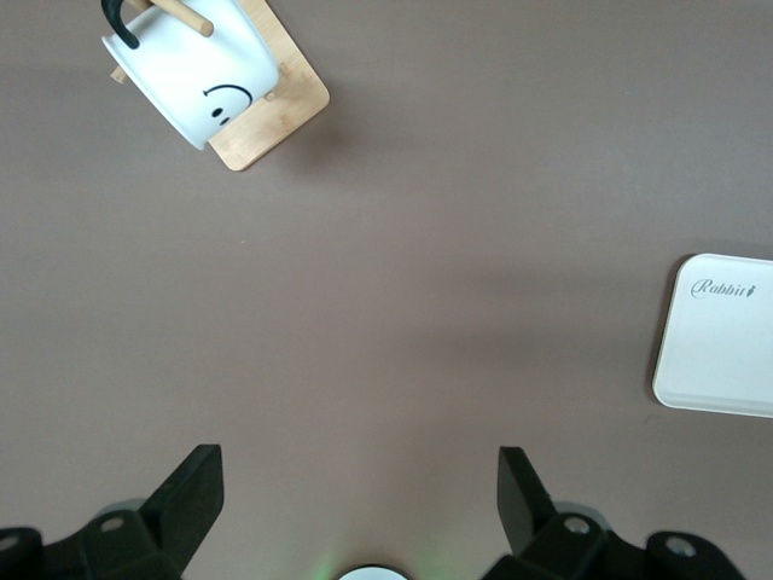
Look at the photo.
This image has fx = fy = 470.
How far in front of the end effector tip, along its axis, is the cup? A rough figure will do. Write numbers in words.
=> Seventeen centimetres
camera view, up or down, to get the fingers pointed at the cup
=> Up
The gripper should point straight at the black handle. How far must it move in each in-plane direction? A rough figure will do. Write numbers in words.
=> Sixteen centimetres left, then twenty-one centimetres up
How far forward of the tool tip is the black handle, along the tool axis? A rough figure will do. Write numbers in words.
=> Sixteen centimetres
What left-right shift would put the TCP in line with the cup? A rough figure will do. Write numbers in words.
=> Twelve centimetres left
